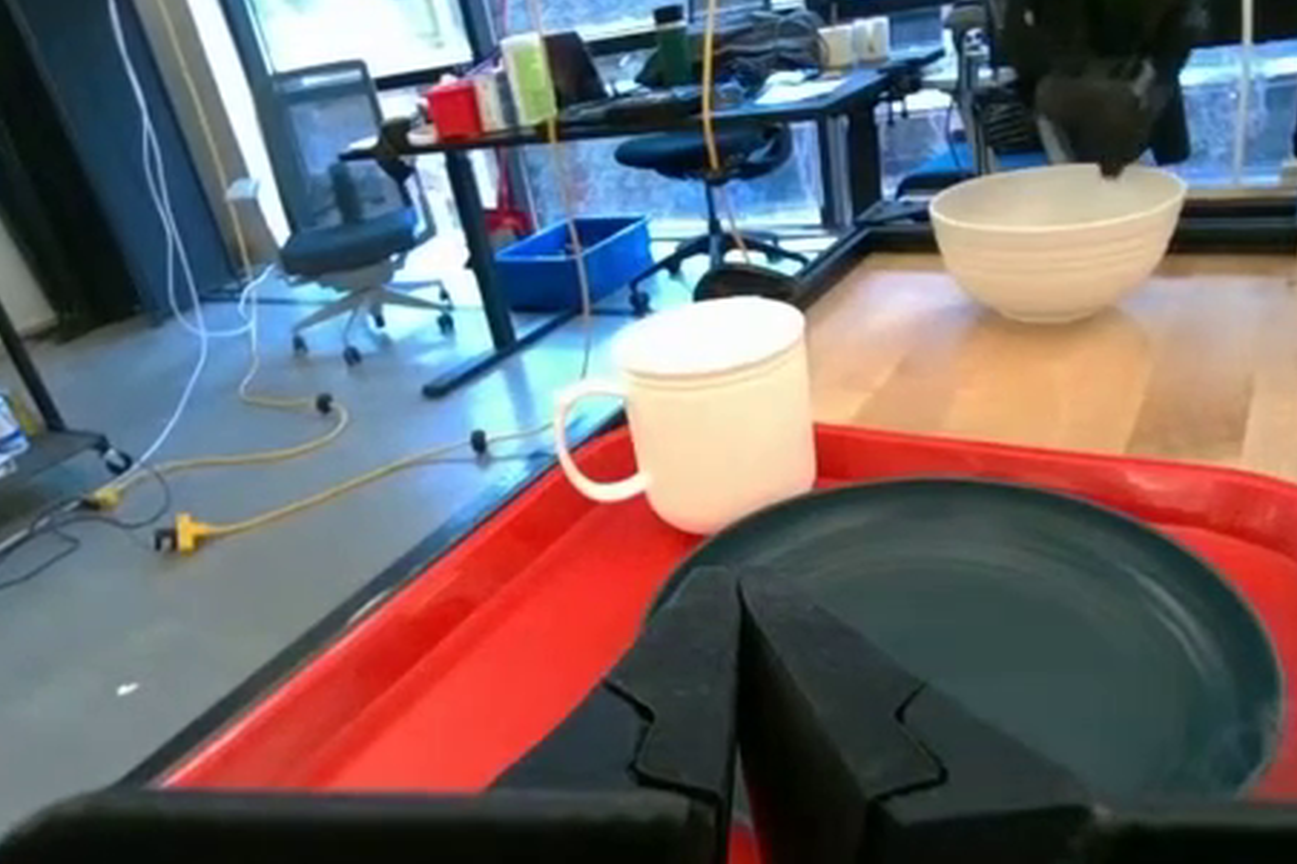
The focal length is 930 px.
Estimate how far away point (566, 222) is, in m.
3.533
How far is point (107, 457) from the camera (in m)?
3.039
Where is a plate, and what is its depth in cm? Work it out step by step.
Position in the image: (1020, 592)
Edges: (766, 508), (1279, 725)
Apparent span = √((1279 − 766)² + (725 − 508)²) = 557 px
Physical span ≈ 18.7 cm
Distance from the camera = focal length × physical span ÷ apparent span = 930 × 18.7 ÷ 557 = 31.2 cm
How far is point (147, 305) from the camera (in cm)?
445.7
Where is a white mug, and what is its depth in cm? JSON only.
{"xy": [713, 383], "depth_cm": 38.7}
